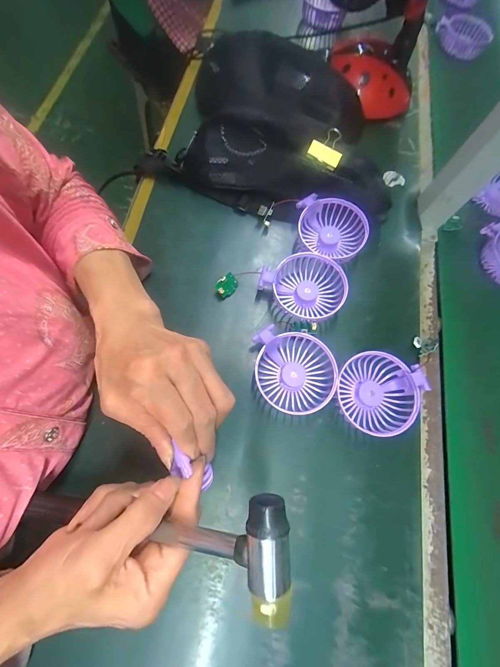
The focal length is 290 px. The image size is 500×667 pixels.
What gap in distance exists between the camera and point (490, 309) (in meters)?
0.497

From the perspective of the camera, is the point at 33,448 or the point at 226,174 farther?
the point at 226,174

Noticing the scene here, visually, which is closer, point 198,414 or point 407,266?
point 198,414

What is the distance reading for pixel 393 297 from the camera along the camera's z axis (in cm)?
37.5

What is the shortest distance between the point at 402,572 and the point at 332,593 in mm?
72

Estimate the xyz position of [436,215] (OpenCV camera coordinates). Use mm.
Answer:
(258, -164, 398)

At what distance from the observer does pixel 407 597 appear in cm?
27.8

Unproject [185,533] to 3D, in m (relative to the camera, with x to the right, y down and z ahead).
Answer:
(-0.041, 0.128, 0.184)

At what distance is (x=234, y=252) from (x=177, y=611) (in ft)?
1.299

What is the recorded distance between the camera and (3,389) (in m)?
0.210

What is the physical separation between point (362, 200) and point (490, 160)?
0.135 metres

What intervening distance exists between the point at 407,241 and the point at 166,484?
16.74 inches

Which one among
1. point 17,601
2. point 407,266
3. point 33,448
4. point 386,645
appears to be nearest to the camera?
point 17,601

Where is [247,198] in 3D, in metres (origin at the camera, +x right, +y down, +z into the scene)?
(-0.003, -0.189, 0.404)

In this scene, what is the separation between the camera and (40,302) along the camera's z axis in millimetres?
244

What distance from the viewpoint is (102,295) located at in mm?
254

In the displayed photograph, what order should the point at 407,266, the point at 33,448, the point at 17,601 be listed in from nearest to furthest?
the point at 17,601
the point at 33,448
the point at 407,266

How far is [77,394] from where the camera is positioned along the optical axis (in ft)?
0.924

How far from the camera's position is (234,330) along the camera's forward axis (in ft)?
1.183

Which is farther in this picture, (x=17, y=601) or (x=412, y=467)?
(x=412, y=467)

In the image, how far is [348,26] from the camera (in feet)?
1.590

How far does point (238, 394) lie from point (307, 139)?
0.335 m

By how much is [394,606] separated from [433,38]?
0.958 meters
